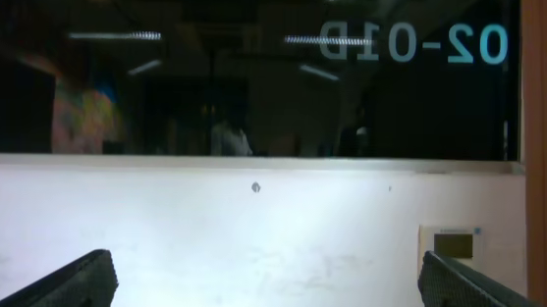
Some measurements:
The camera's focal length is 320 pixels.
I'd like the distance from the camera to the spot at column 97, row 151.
26.2 in

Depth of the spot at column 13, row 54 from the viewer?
26.2 in

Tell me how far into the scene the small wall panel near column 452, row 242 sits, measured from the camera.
25.9 in

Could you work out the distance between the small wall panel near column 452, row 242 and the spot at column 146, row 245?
24.6 in

